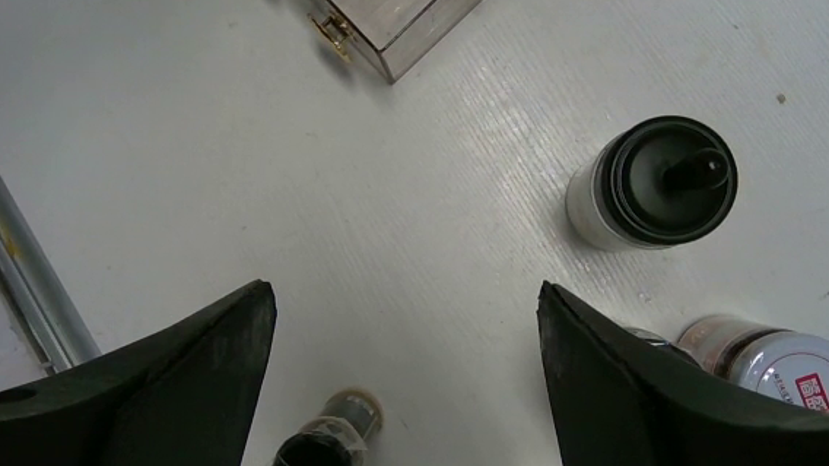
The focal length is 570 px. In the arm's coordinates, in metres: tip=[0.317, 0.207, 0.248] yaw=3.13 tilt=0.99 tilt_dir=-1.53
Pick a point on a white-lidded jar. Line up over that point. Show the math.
White-lidded jar: pixel (797, 368)
Where the gripper would land: (444, 292)
Gap right in the picture ~ 0.173 m
Gap up in the picture ~ -0.035 m
Picture right, in the arm's axes = (cos(yaw), sin(yaw)) = (cos(3.13), sin(3.13)) = (-1.000, 0.012)
Picture up, in the arm's axes = (-sin(yaw), cos(yaw)) = (-0.012, -1.000)
Move = gap right * picture right + gap up * picture up = 0.173 * (-1.000, 0.012) + (-0.035) * (-0.012, -1.000) = (-0.173, 0.037) m
New position = tip + move = (0.317, 0.207) + (-0.173, 0.037) = (0.144, 0.244) m
Distance to move = sqrt((-0.173)**2 + 0.037**2) = 0.177 m
Lined up to begin with (within 0.02 m)? 0.177 >= 0.02, so no
